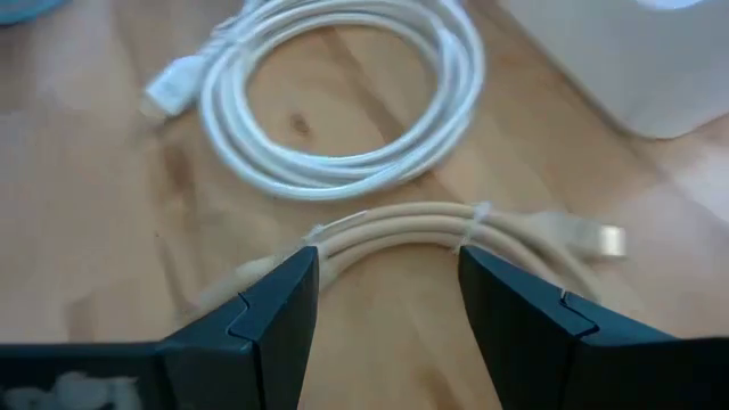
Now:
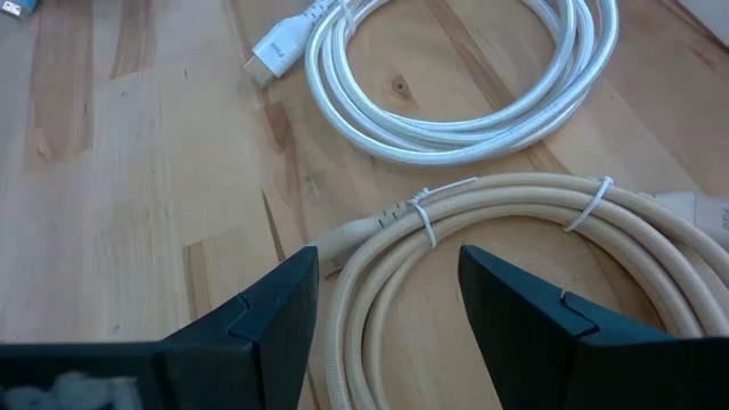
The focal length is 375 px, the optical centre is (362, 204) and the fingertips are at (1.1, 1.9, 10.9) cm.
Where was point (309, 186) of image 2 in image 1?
[207, 228]
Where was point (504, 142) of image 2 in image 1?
[391, 175]
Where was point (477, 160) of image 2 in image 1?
[369, 192]
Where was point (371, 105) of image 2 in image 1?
[269, 144]
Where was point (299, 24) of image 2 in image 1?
[193, 64]
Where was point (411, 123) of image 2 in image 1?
[308, 161]
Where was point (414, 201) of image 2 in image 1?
[309, 237]
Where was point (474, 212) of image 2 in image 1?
[367, 243]
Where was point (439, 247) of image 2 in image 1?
[338, 280]
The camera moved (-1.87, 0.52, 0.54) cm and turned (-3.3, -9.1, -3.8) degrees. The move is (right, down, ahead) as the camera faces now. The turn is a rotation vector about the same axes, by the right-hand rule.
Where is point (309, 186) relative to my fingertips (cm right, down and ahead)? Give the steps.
In image 1: (207, 228)
Lens distortion: small
Without the rotation = (207, 228) rotated by (3.3, 9.1, 3.8) degrees = (273, 198)
Shift in x = 273 - 309 = -36 px
Pixels from centre = 273 - 362 = -89 px
Depth = (focal length · move right - pixels from centre · move ahead) / shift = (375 · (-1.87) - (-89) · 0.54) / (-36) = (-701.25 - (-48.06)) / (-36) = -653.19 / (-36) = 18.1 cm
Right of the camera = (x - centre x) · depth / focal length = (309 - 362) · 18.1 / 375 = -2.6 cm
Down from the camera = (y - centre y) · depth / focal length = (186 - 204) · 18.1 / 375 = -0.9 cm
Offset = (right, down, depth) - fingertips = (-2.6, -0.9, 18.1) - (1.1, 1.9, 10.9) = (-3.7, -2.8, 7.2) cm
Would the fingertips close on that exact spot? no
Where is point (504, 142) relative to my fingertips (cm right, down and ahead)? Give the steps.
In image 1: (391, 175)
Lens distortion: small
Without the rotation = (391, 175) rotated by (3.3, 9.1, 3.8) degrees = (455, 156)
Shift in x = 455 - 504 = -49 px
Pixels from centre = 455 - 362 = 93 px
Depth = (focal length · move right - pixels from centre · move ahead) / shift = (375 · (-1.87) - 93 · 0.54) / (-49) = (-701.25 - 50.22) / (-49) = -751.47 / (-49) = 15.3 cm
Right of the camera = (x - centre x) · depth / focal length = (504 - 362) · 15.3 / 375 = 5.8 cm
Down from the camera = (y - centre y) · depth / focal length = (142 - 204) · 15.3 / 375 = -2.5 cm
Offset = (right, down, depth) - fingertips = (5.8, -2.5, 15.3) - (1.1, 1.9, 10.9) = (4.7, -4.4, 4.4) cm
Would the fingertips close on that exact spot? no
